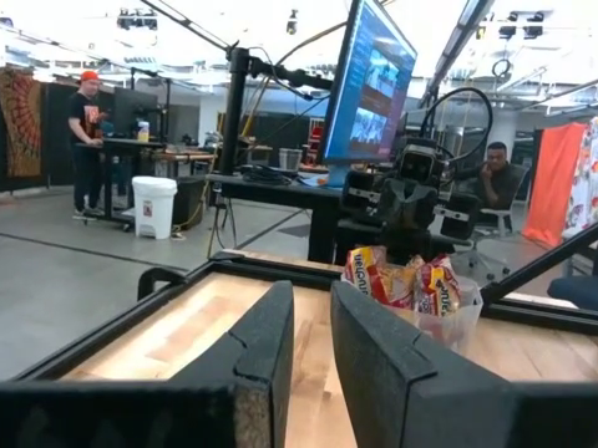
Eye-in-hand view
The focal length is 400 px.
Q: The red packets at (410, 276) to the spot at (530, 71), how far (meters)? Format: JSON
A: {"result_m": 5.40}
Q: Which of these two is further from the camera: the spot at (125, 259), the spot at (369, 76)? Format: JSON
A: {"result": "spot at (125, 259)"}
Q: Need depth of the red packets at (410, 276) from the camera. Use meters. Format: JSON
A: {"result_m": 0.60}
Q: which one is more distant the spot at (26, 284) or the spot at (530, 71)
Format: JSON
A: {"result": "spot at (530, 71)"}
